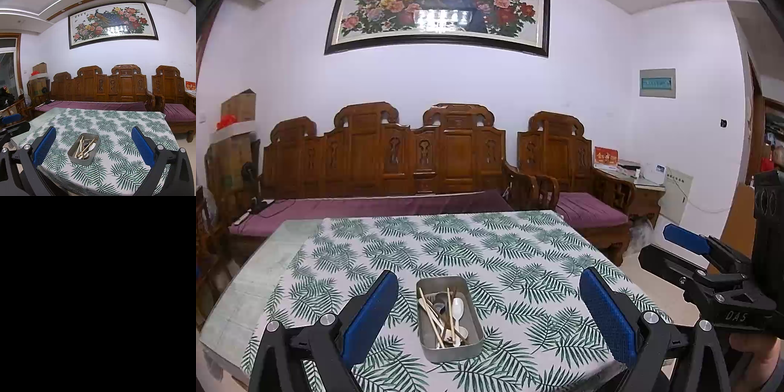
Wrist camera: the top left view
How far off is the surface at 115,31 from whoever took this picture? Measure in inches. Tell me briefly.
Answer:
Seen from the camera, the surface at 115,31 lies at a depth of 54.7in.
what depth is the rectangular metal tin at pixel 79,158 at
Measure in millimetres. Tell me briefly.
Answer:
The camera sees the rectangular metal tin at pixel 79,158 at a depth of 374mm.
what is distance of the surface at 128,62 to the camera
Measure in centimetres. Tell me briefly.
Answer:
The range from the camera to the surface at 128,62 is 149.9cm.
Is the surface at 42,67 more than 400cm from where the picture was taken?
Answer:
nope
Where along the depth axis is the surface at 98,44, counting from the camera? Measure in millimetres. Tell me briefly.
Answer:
Looking through the camera, the surface at 98,44 is about 1581mm away.
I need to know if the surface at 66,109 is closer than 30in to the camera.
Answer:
nope
